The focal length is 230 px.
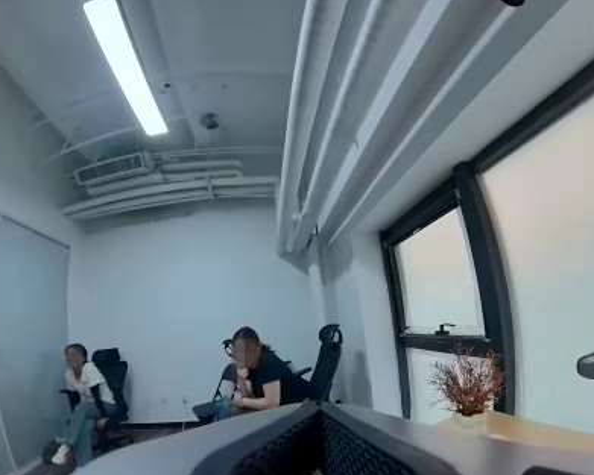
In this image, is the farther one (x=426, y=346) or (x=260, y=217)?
(x=260, y=217)

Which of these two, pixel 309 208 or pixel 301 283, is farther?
pixel 301 283

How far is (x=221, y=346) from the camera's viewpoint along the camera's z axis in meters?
2.358

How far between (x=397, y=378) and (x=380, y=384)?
15.8 cm

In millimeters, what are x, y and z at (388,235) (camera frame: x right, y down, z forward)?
(718, -30, 1753)

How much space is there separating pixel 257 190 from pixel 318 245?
978 mm

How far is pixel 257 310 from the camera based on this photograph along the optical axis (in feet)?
8.386

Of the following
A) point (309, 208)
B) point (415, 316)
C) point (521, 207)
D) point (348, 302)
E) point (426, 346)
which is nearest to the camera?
point (521, 207)

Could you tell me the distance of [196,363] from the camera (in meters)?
2.259

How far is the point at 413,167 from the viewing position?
3.344 feet

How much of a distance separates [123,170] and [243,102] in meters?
1.417

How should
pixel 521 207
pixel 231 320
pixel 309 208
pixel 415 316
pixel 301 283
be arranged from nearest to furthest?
1. pixel 521 207
2. pixel 415 316
3. pixel 309 208
4. pixel 231 320
5. pixel 301 283

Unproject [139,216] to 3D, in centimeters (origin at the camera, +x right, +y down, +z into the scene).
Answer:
(-205.3, -35.4, 277.7)

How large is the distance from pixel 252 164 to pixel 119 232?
1911mm

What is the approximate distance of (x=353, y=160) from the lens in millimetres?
1408

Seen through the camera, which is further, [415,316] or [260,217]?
[260,217]

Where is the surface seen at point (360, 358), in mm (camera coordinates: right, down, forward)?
(531, 1001, 1676)

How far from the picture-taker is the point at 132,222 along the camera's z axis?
2.733 metres

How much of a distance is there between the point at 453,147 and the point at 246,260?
7.737ft

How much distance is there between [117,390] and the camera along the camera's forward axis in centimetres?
167.0

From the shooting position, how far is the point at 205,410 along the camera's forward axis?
1674 mm

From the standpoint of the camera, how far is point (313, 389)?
1.467 meters

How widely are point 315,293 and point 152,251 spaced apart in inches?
80.43
